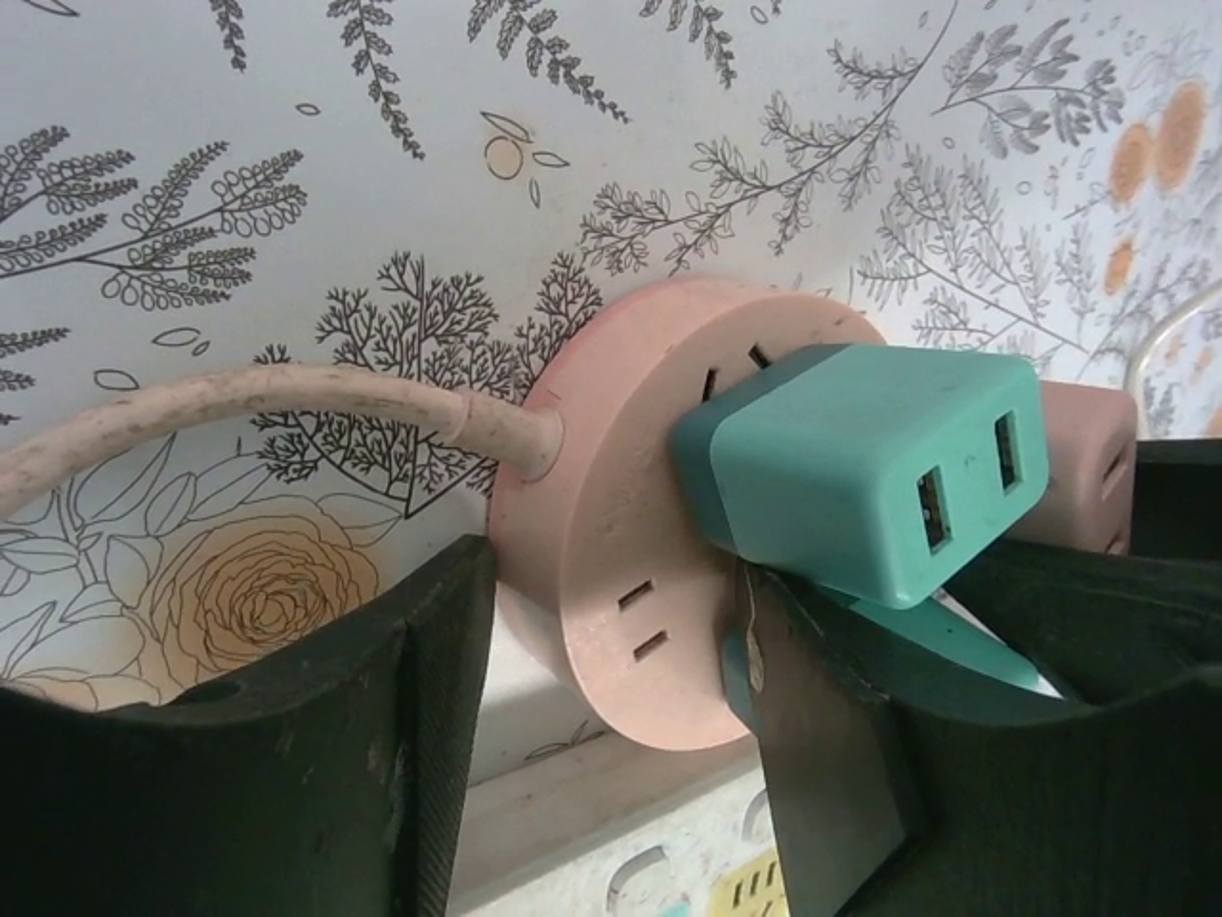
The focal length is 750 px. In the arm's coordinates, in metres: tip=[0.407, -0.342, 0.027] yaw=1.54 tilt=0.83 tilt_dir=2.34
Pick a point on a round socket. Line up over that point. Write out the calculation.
Round socket: pixel (611, 554)
Spot straight below the gripper: (610, 554)
Offset right in the image ≈ -0.009 m
Offset up in the image ≈ 0.007 m
Image right, in the arm's axes = (cos(yaw), sin(yaw)) = (cos(1.54), sin(1.54)) = (0.031, 1.000)
Image up, in the arm's axes = (-sin(yaw), cos(yaw)) = (-1.000, 0.031)
Move = offset right · image right + offset up · image up = -0.009 · (0.031, 1.000) + 0.007 · (-1.000, 0.031) = (-0.007, -0.009) m
Target = tip + move = (0.407, -0.342) + (-0.007, -0.009) = (0.400, -0.351) m
Length of the move = √((-0.007)² + (-0.009)²) = 0.011 m
Already lined up (within 0.02 m)? 0.011 < 0.02, so yes
